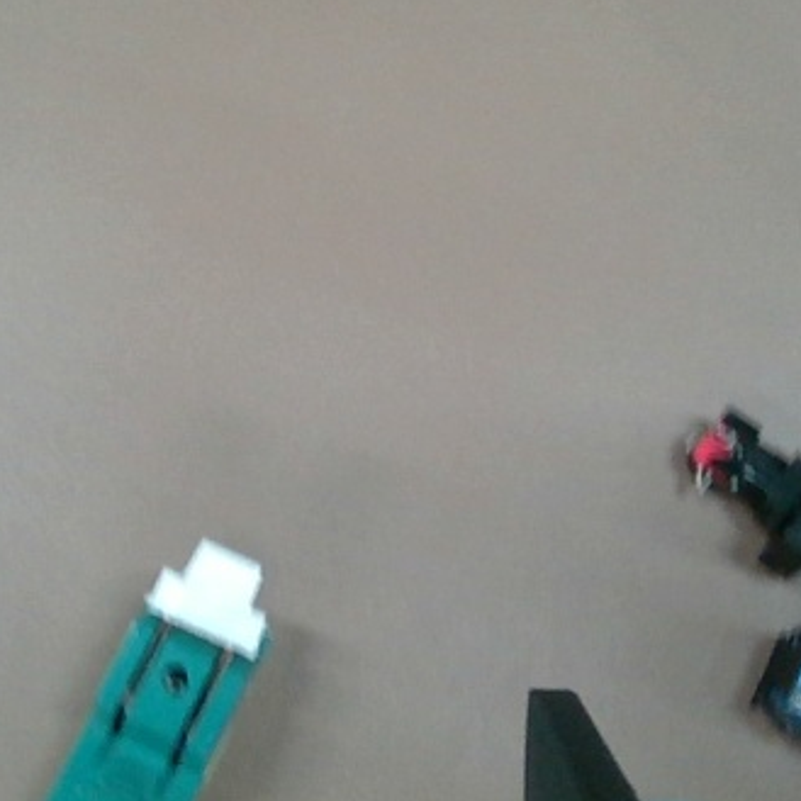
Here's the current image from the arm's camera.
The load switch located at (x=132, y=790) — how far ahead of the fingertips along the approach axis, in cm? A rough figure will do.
13 centimeters
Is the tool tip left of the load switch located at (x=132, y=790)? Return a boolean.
False
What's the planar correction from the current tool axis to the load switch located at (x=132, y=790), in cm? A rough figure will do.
Left 5 centimeters / down 8 centimeters
